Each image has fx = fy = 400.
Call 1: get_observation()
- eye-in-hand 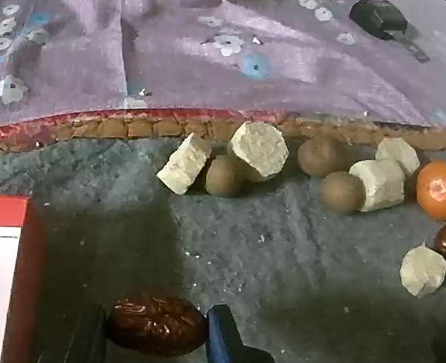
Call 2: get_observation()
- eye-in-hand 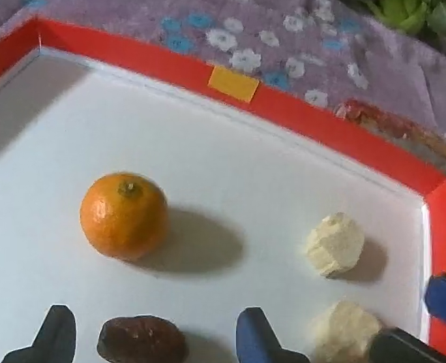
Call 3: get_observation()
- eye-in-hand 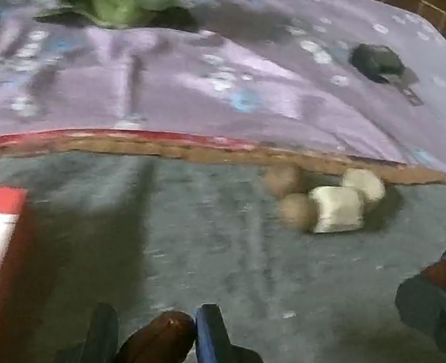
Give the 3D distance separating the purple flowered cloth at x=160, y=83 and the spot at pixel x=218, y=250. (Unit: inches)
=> 6.7in
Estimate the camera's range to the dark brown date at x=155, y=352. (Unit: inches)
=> 4.1in
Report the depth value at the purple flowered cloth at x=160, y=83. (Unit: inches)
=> 12.9in
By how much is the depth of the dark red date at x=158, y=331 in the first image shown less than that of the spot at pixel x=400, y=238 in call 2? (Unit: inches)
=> 3.7in
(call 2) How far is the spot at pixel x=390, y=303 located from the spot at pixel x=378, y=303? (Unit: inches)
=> 0.3in
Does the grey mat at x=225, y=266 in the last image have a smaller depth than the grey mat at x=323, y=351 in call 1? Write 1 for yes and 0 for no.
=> 0
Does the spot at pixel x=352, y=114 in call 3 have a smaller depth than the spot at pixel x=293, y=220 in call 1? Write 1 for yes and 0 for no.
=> 0
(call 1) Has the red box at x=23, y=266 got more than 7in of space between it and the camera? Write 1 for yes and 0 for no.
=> 0
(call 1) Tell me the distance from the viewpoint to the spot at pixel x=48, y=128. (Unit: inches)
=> 8.2in
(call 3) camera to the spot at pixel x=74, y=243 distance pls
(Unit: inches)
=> 8.0in
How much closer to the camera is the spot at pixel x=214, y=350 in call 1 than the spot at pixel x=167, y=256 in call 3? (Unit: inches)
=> 4.4in
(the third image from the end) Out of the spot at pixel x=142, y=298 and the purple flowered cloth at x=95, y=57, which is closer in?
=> the spot at pixel x=142, y=298
